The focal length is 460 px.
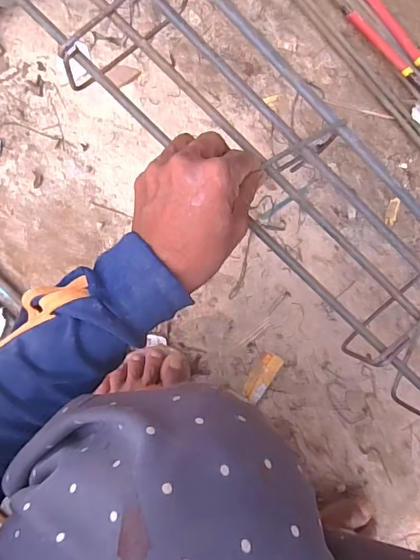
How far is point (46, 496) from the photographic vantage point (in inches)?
8.18

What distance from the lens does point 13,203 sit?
0.56 meters

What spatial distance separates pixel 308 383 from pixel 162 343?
0.20 metres

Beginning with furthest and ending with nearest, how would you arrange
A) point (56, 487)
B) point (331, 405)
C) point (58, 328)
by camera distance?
point (331, 405), point (58, 328), point (56, 487)

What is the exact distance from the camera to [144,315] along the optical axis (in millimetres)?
299

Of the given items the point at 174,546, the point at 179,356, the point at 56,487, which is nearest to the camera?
the point at 174,546

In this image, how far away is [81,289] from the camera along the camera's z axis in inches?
11.79

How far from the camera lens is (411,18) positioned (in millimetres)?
599

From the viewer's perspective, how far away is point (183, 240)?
299 millimetres

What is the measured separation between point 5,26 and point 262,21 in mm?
320

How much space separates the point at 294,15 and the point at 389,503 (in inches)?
26.54

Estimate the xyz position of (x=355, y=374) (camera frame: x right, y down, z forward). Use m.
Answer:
(0.198, 0.127, 0.616)

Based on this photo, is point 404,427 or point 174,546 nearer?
point 174,546

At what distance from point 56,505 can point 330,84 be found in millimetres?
583

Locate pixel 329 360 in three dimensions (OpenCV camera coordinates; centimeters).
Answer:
(16.2, 10.7, 61.2)

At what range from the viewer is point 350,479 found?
0.62 m

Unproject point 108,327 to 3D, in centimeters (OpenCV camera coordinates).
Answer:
(-6.2, 2.9, 29.0)

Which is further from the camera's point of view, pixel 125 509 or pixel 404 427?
pixel 404 427

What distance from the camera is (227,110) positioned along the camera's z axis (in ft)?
1.90

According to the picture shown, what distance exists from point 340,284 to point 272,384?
0.16 m

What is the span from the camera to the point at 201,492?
0.574 ft

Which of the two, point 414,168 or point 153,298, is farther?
point 414,168

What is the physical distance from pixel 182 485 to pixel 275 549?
40 mm
